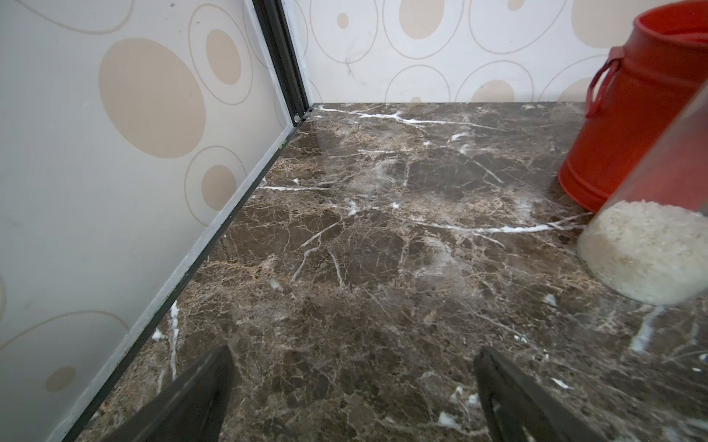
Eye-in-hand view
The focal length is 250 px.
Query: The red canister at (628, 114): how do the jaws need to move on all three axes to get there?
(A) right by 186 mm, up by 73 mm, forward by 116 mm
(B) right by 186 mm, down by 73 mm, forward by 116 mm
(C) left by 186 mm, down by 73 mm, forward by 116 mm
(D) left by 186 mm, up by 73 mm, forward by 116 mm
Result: A
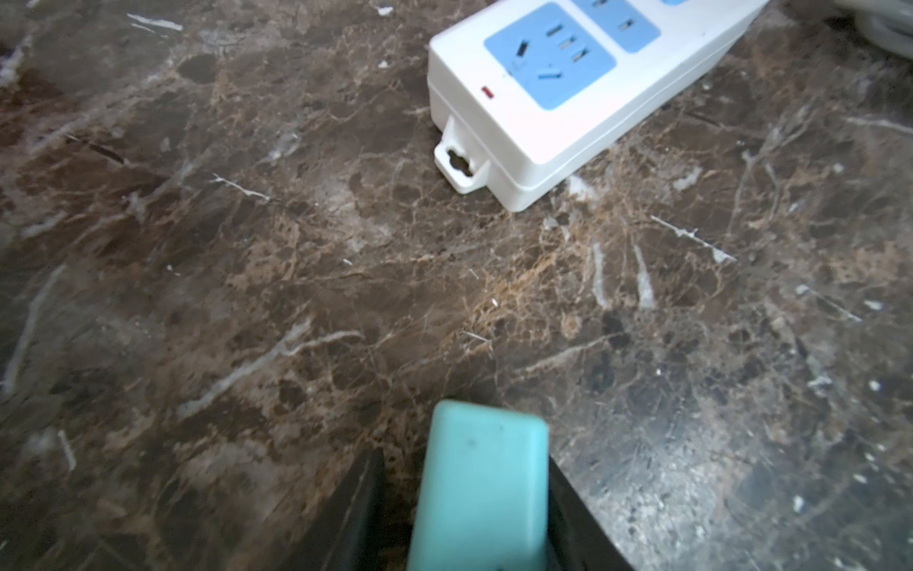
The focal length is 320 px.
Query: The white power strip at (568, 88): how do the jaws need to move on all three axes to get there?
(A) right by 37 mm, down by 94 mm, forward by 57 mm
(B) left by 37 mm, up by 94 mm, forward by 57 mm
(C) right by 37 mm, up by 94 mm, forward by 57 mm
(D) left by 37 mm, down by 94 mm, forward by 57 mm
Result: C
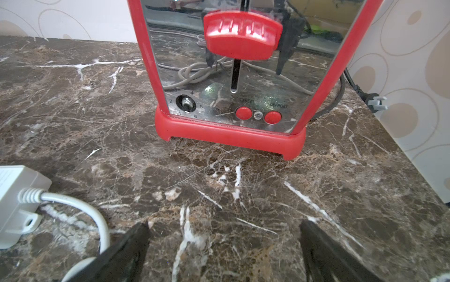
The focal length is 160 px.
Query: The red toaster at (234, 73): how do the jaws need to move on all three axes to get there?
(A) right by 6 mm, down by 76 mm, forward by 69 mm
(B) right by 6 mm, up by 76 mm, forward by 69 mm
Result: B
